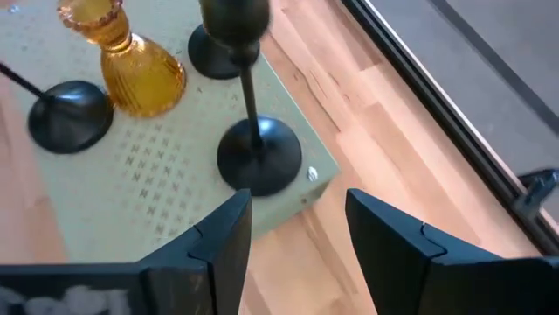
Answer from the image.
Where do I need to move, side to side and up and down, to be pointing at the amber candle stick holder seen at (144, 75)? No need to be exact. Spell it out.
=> twelve centimetres to the left, four centimetres up
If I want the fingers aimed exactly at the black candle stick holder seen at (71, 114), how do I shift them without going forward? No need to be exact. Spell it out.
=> eighteen centimetres to the left, one centimetre up
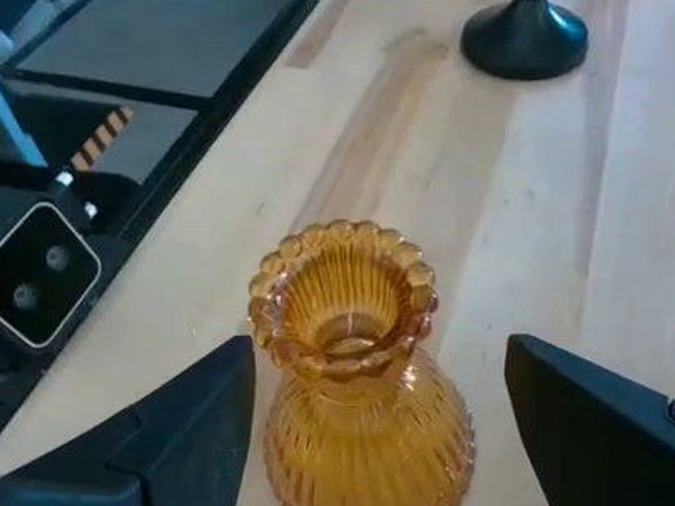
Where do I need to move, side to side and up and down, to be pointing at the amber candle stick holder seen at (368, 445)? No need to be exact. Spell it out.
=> zero centimetres to the left, four centimetres down
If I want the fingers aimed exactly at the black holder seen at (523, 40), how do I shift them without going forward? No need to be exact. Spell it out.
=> eight centimetres to the right, seven centimetres up
